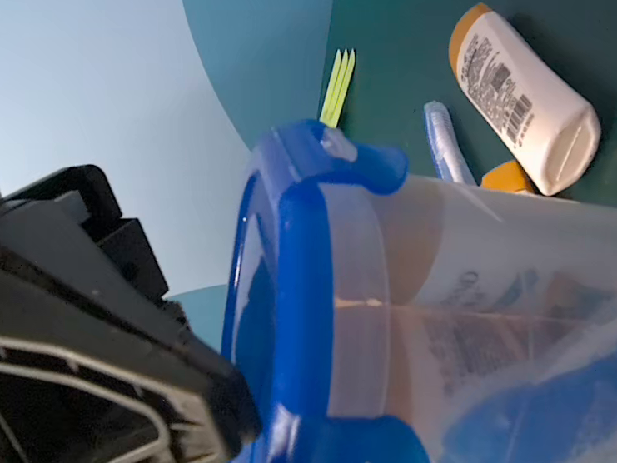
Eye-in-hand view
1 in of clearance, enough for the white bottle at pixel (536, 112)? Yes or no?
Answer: No
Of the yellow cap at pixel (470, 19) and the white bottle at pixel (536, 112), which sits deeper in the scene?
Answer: The yellow cap
